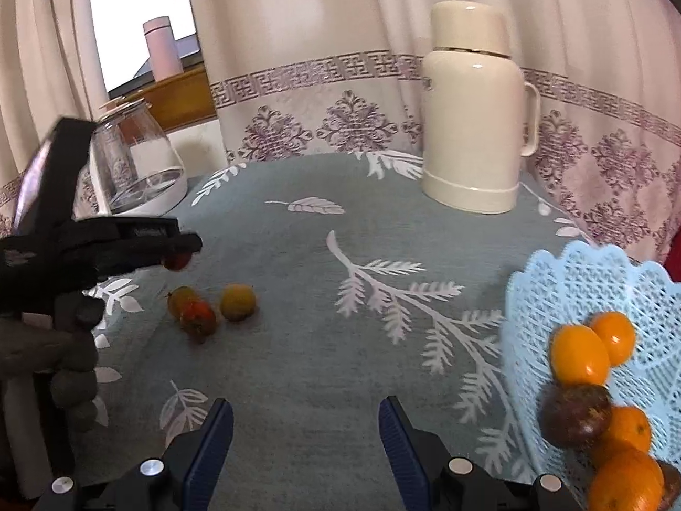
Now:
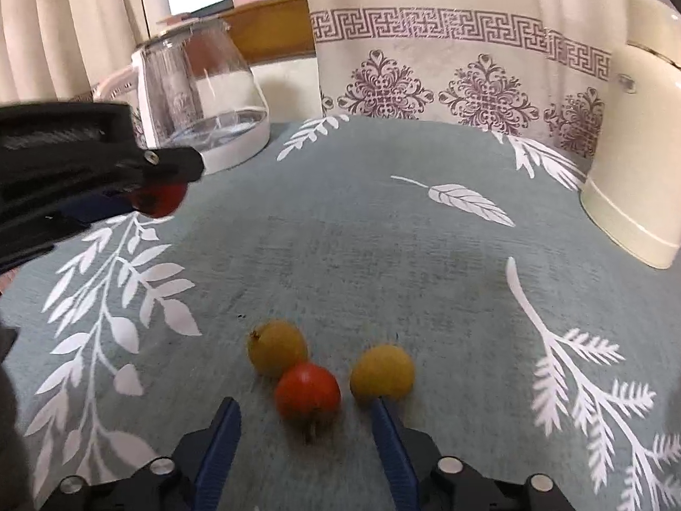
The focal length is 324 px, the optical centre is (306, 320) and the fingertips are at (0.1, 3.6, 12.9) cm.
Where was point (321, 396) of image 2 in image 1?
[200, 312]
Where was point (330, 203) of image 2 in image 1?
[221, 226]
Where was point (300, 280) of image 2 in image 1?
[199, 272]
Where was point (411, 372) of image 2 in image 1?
[252, 296]
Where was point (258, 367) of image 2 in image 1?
[174, 314]
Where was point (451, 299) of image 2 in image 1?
[286, 261]
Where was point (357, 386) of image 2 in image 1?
[222, 308]
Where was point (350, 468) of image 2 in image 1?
[220, 350]
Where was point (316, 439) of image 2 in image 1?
[204, 341]
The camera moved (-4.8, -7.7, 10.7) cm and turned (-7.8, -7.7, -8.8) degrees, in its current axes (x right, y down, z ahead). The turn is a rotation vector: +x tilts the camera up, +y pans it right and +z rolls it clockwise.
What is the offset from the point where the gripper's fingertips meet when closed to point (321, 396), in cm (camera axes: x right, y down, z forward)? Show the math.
Same point in image 1: (200, 312)
Lens distortion: small
Without the rotation = (200, 312) rotated by (7.8, 7.7, 8.8) degrees = (251, 256)
Parallax in y = 256 - 396 = -140 px
Pixels from centre = 256 - 320 = -64 px
Depth = (focal length * move down - pixels from centre * move ahead) / parallax = (324 * (-7.7) - (-64) * 10.7) / (-140) = (-2494.8 - (-684.8)) / (-140) = -1810 / (-140) = 12.9 cm
Right of the camera = (x - centre x) * depth / focal length = (321 - 306) * 12.9 / 324 = 0.6 cm
Down from the camera = (y - centre y) * depth / focal length = (396 - 320) * 12.9 / 324 = 3.0 cm
From the fingertips = (right, down, depth) - fingertips = (0.6, 3.0, 12.9) - (0.1, 3.6, 12.9) = (0.5, -0.6, 0.0) cm
If I closed now, would that point be between the fingertips? yes
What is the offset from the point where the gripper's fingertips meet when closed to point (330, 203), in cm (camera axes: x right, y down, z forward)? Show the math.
Same point in image 1: (221, 226)
Lens distortion: too large to triangulate
Depth by eye ~ 23.8 cm
Right of the camera ~ 1.8 cm
Down from the camera ~ -9.0 cm
From the fingertips = (right, down, depth) - fingertips = (1.8, -9.0, 23.8) - (0.1, 3.6, 12.9) = (1.7, -12.6, 10.9) cm
If I closed now, would that point be between the fingertips? no
